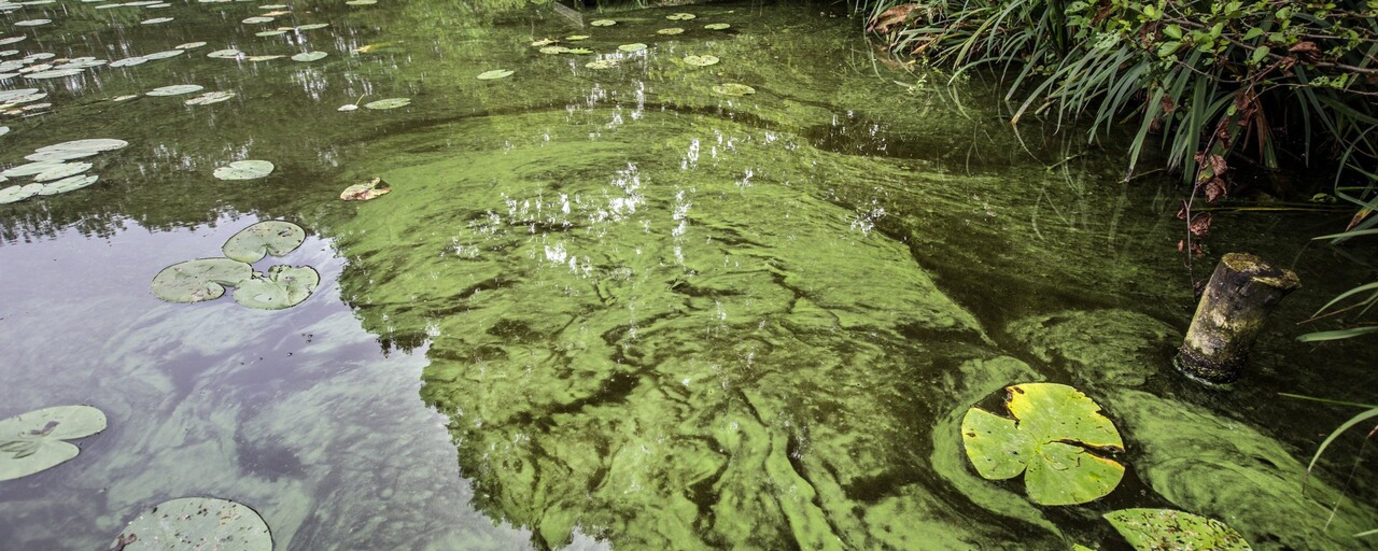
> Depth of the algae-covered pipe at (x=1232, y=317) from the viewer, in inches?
46.6 in
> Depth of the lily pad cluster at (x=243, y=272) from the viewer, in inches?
63.6 in
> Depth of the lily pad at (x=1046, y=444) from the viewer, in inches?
44.8 in
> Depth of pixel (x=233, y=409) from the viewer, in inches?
49.9 in
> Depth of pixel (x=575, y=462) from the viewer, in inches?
45.7 in
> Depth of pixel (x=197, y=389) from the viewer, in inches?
51.7 in
